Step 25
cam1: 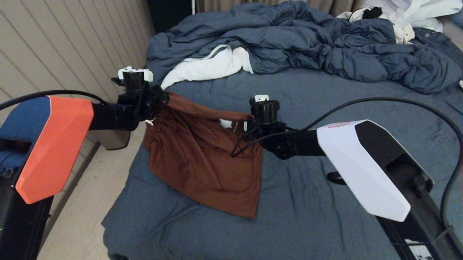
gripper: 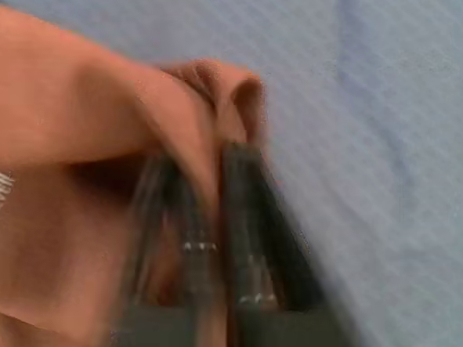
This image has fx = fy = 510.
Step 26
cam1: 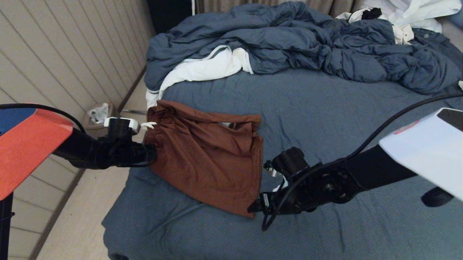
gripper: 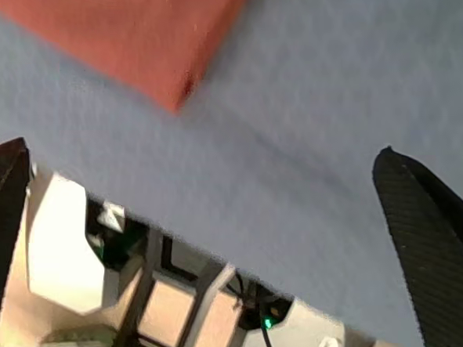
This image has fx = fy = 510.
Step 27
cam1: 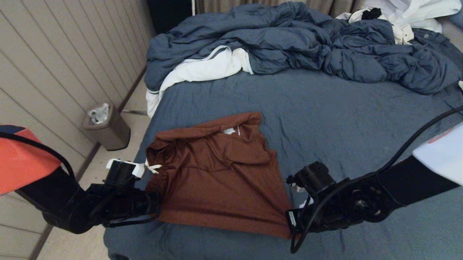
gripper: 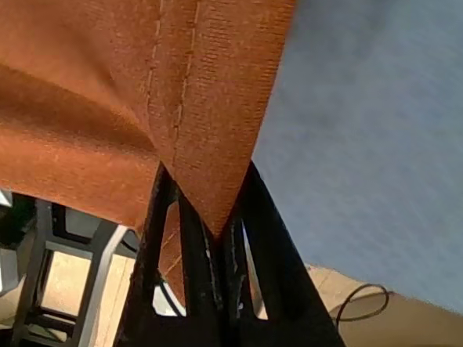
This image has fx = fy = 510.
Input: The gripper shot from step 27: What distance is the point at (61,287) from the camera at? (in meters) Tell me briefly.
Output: Roughly 0.815 m.
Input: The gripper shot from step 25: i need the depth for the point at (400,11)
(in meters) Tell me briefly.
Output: It's 0.222 m away.
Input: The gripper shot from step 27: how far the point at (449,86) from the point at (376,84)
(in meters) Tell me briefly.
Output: Roughly 0.018 m.
